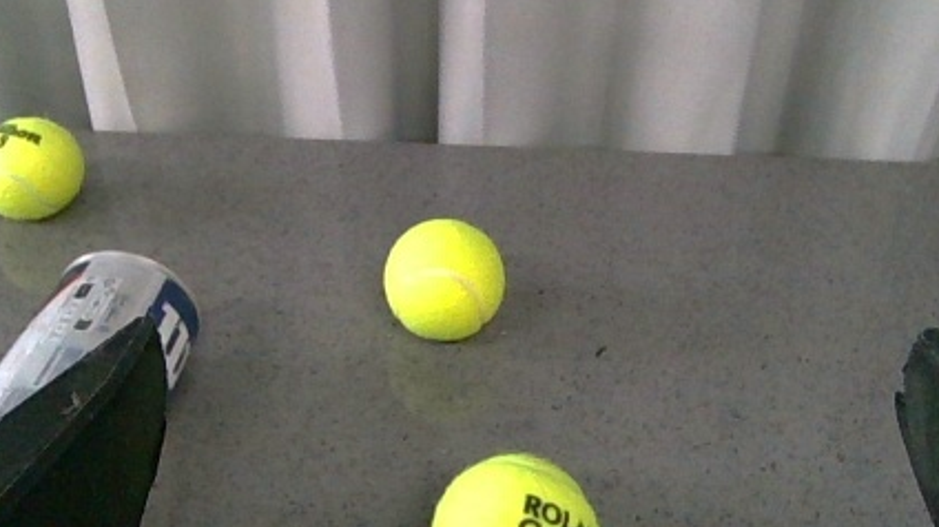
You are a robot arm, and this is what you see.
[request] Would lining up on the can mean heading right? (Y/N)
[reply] N.
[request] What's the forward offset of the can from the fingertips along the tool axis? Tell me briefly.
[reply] Roughly 26.1 cm ahead of the tips.
